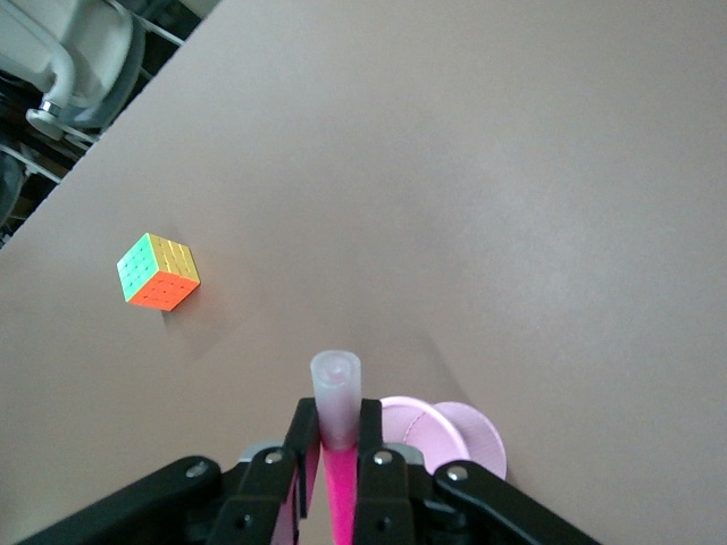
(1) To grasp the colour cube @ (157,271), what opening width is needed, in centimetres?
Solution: Roughly 9.3 cm.
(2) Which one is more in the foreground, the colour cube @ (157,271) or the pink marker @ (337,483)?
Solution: The pink marker.
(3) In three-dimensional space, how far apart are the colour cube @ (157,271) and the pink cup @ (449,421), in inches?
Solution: Roughly 14.4 in.
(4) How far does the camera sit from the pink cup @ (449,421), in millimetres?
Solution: Roughly 254 mm.
